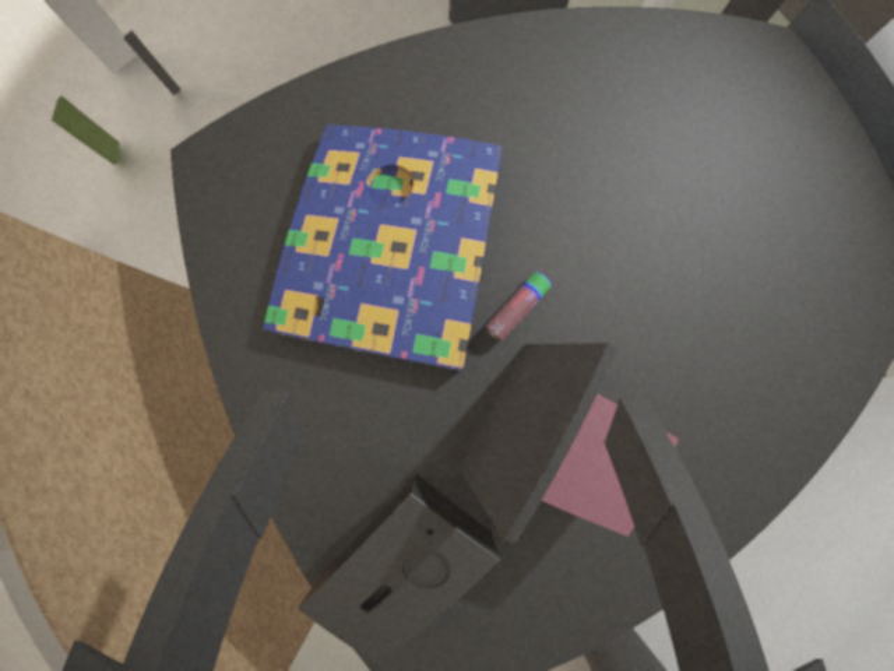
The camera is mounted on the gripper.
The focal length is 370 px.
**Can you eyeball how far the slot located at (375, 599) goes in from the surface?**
1.5 centimetres

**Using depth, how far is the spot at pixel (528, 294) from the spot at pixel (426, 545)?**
21.2 centimetres

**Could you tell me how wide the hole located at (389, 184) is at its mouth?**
4.3 centimetres

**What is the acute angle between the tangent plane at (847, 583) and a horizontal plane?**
90 deg

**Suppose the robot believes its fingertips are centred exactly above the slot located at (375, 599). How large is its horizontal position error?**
17.2 centimetres

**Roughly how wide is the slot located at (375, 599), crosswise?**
1.0 centimetres

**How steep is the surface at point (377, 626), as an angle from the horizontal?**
0 deg

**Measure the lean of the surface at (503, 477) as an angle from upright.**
10 deg

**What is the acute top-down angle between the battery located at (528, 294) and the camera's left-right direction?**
47 deg

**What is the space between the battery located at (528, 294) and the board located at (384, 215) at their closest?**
1.3 centimetres

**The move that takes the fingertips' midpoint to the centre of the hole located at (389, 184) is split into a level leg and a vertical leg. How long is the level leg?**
18.7 centimetres

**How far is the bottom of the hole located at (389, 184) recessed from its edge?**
1.0 centimetres

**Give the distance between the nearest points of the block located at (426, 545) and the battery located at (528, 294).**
13.2 centimetres

